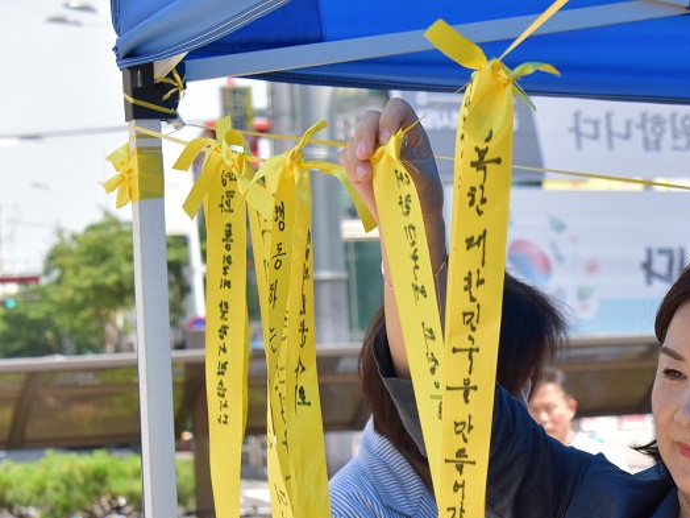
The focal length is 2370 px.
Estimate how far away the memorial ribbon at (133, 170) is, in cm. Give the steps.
Endpoints: (131, 141), (130, 202)
True span ≈ 7.0 cm
Apparent span = sqrt((131 - 130)^2 + (202 - 141)^2) = 61 px
Distance = focal length * true span / apparent span = 2370 * 7.0 / 61 = 272.0 cm
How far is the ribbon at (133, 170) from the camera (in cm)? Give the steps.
Endpoints: (129, 141), (129, 204)
True span ≈ 7.0 cm
Apparent span = 204 - 141 = 63 px
Distance = focal length * true span / apparent span = 2370 * 7.0 / 63 = 263.3 cm
